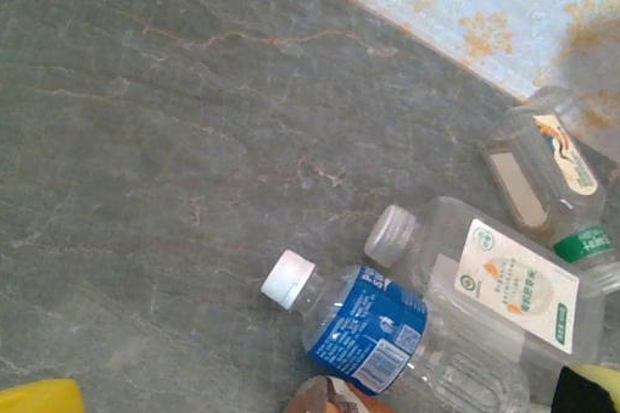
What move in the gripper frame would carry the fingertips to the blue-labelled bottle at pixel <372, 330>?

2.9 centimetres right, then 9.4 centimetres down, then 13.3 centimetres forward

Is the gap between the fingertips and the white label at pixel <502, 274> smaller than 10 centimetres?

nope

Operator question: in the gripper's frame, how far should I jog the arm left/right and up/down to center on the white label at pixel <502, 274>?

12.2 centimetres right, then 10.0 centimetres down

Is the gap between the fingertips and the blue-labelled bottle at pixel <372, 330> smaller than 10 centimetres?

nope

